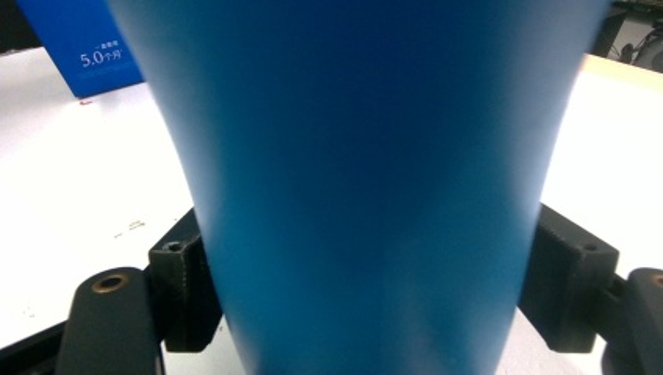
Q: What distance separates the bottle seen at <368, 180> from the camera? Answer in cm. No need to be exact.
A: 5 centimeters
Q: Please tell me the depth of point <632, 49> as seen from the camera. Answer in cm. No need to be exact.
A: 123 centimeters
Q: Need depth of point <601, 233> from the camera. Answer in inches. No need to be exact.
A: 6 inches
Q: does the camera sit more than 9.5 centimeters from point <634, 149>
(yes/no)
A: yes
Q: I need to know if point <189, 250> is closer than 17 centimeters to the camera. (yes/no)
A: yes
